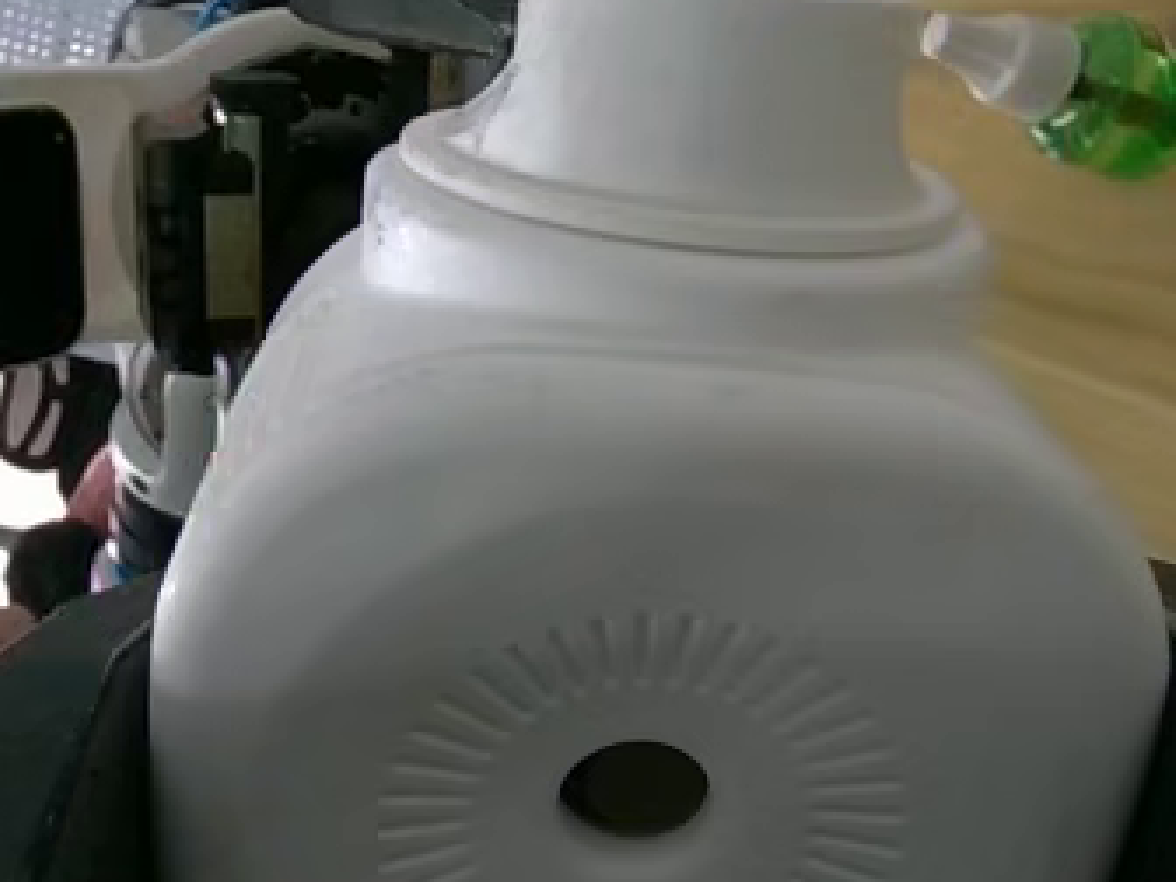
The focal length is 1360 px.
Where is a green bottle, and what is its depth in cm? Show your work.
Position in the image: (1107, 92)
Edges: (1038, 145), (1079, 22)
Size in pixels = √((1079 − 1038)² + (145 − 22)²) = 130 px
Physical size ≈ 3.7 cm
Depth = focal length × physical size ÷ size in pixels = 1360 × 3.7 ÷ 130 = 38.7 cm
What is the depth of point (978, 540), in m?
0.070
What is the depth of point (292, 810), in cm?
7.5
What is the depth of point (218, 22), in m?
0.223
